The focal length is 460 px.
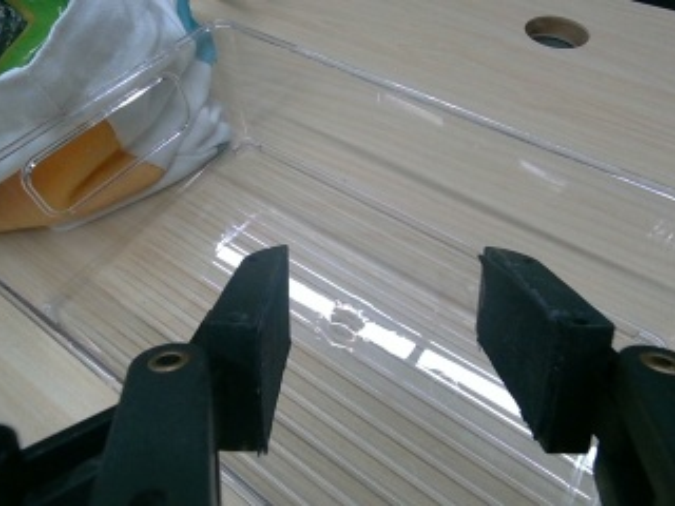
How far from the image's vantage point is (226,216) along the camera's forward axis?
0.254 metres

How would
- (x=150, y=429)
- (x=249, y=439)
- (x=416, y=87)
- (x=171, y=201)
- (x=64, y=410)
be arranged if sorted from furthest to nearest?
(x=416, y=87)
(x=171, y=201)
(x=64, y=410)
(x=249, y=439)
(x=150, y=429)

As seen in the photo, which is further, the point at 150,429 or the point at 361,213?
the point at 361,213

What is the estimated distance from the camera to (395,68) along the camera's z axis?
33.1 centimetres

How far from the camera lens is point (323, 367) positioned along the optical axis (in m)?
0.202

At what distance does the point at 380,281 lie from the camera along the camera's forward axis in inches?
8.95

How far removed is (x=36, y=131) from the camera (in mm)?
187

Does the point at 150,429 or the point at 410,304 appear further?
the point at 410,304

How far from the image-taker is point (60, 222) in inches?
9.53

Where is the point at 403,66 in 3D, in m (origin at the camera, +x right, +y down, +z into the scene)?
(0.049, -0.136, 0.333)

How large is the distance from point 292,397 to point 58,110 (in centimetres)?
15.2

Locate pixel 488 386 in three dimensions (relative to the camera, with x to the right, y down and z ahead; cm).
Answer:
(6.5, 5.7, 19.4)

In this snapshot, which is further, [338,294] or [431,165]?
[431,165]

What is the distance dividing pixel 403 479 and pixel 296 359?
6.6 cm

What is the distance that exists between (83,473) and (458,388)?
0.160 m

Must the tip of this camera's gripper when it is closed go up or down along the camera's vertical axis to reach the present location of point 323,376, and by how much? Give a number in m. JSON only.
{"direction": "down", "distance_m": 0.045}

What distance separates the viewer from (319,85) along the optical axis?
1.058ft

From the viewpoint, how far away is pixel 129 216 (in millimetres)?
255

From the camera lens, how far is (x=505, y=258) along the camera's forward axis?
9.3 centimetres

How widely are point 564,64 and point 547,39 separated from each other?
5.5 centimetres

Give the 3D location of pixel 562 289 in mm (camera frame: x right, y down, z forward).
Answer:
(40, 7, 81)

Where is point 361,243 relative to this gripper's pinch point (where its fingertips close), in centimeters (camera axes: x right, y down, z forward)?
(0.2, -1.4, 12.9)

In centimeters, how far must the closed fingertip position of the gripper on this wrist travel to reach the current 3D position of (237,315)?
4.6

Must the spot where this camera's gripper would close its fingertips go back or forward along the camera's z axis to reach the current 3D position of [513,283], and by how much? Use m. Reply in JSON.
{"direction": "back", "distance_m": 0.027}

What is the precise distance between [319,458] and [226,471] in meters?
0.036

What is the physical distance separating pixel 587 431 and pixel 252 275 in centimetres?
6.5

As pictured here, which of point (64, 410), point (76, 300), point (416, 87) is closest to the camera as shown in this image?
point (64, 410)
